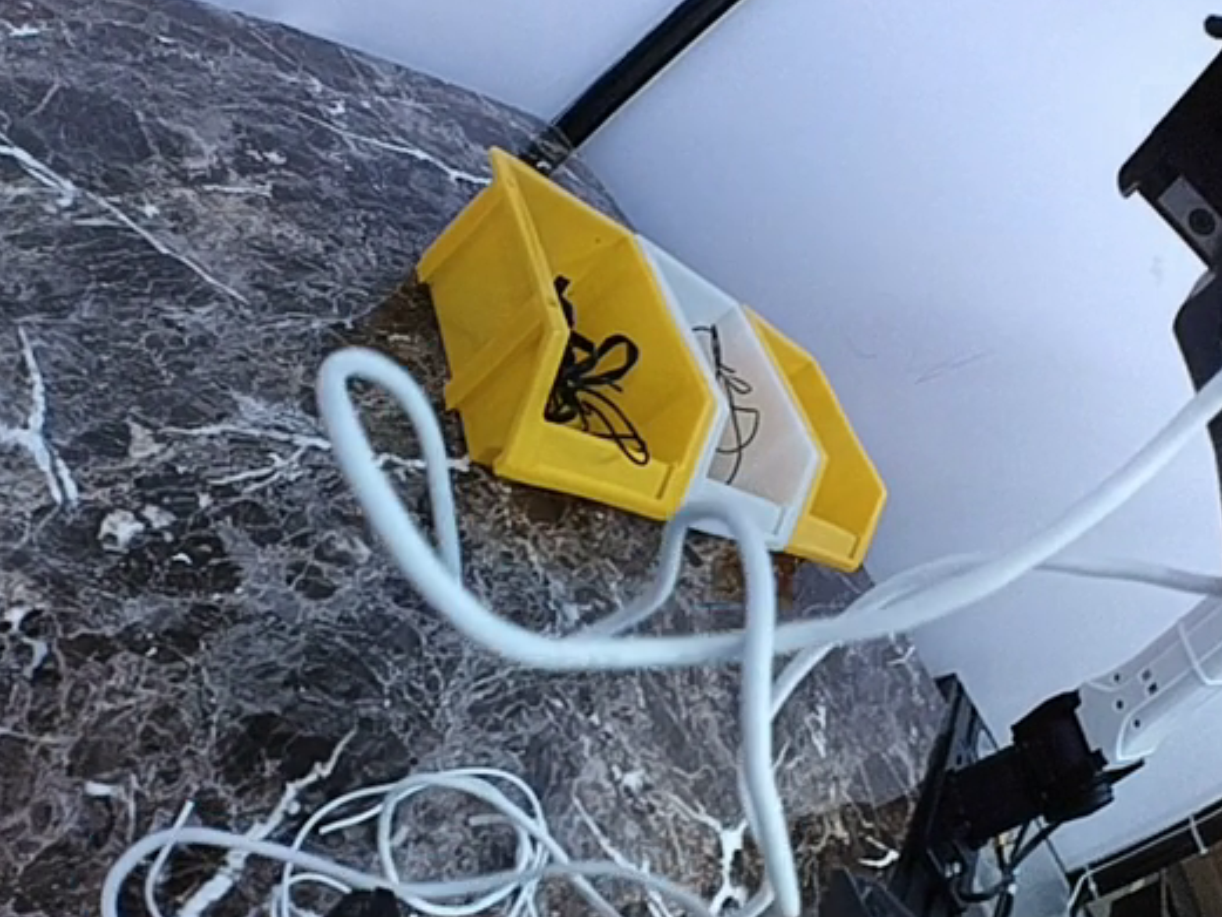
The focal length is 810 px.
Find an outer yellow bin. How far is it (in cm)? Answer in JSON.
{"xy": [524, 233], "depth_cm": 36.0}
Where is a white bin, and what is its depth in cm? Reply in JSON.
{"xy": [772, 479], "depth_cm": 50.0}
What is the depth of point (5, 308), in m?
0.219
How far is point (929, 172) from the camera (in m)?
0.687
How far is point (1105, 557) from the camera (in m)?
0.659
